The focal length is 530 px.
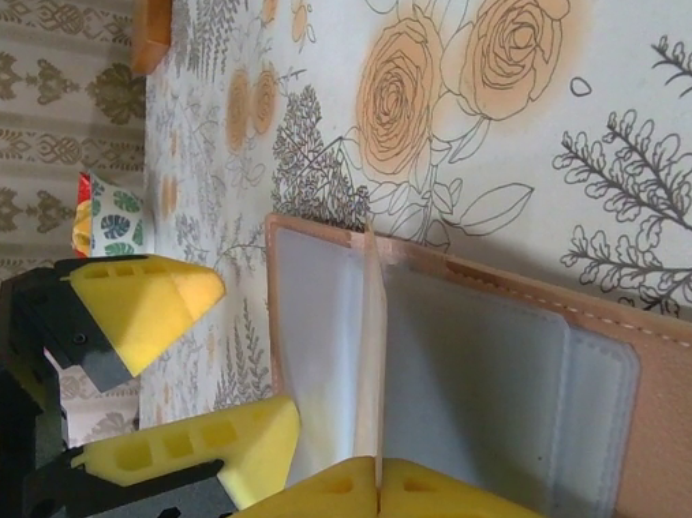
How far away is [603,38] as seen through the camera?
0.271ft

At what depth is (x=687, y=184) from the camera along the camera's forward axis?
0.230 ft

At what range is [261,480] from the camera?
0.15m

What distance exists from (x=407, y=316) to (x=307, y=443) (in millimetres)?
72

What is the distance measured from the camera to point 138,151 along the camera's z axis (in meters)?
0.65

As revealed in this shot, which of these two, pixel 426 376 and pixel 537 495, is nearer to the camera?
pixel 537 495

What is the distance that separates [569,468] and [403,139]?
0.275 feet

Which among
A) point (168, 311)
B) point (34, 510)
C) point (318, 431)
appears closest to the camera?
point (34, 510)

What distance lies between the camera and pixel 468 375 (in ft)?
0.35

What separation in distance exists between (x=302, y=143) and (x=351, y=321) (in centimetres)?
7.4

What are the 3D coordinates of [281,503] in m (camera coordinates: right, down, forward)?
(-0.009, 0.034, 0.073)

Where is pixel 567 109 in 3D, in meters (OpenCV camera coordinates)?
(0.037, -0.025, 0.089)

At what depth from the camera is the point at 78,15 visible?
610 millimetres

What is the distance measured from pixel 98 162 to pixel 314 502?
644 mm

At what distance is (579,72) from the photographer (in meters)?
0.09

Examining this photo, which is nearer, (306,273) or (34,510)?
(34,510)

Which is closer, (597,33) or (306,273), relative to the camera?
(597,33)

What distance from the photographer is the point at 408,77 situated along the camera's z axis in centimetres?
13.2

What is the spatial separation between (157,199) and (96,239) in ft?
0.21

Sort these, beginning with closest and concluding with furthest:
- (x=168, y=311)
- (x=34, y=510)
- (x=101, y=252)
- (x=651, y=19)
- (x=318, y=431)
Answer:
(x=651, y=19), (x=34, y=510), (x=318, y=431), (x=168, y=311), (x=101, y=252)

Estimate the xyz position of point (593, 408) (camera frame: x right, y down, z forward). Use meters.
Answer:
(0.038, 0.023, 0.079)

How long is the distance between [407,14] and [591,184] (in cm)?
7.3

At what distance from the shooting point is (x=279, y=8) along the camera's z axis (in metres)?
0.22
